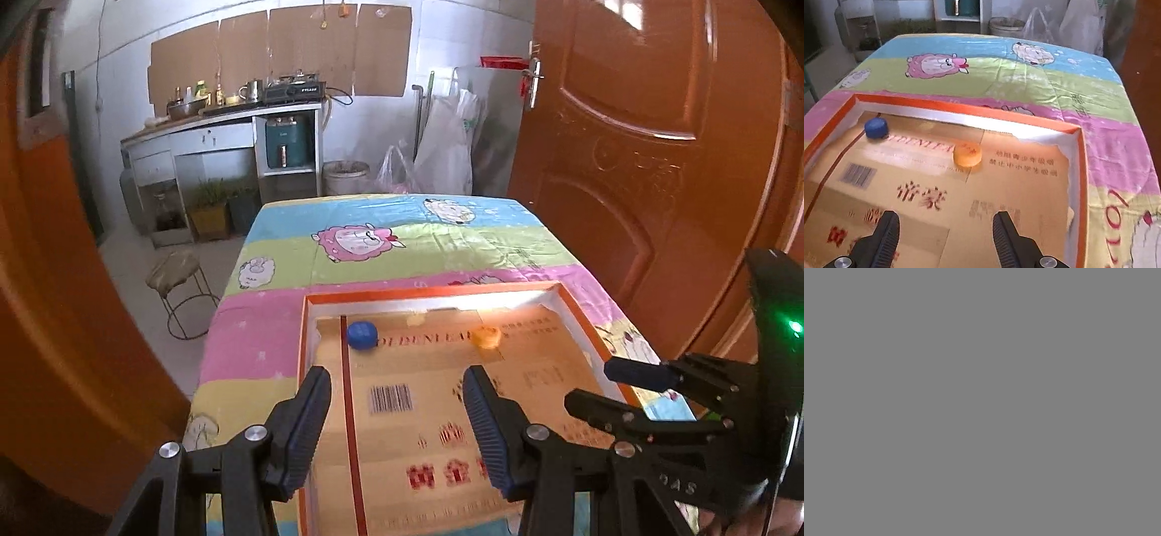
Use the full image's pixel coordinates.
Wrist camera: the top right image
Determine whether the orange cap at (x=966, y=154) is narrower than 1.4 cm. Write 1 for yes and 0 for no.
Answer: 0
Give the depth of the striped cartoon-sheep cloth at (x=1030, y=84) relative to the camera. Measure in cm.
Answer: The camera is 35.3 cm from the striped cartoon-sheep cloth at (x=1030, y=84).
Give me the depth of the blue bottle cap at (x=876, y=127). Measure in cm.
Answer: 28.4 cm.
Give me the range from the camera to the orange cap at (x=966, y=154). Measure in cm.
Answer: The orange cap at (x=966, y=154) sits about 24.1 cm away.
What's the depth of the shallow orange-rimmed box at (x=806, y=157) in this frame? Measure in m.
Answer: The camera is 0.248 m from the shallow orange-rimmed box at (x=806, y=157).
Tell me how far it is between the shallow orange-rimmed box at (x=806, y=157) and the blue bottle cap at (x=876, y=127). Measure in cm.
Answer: It comes to 9.5 cm.
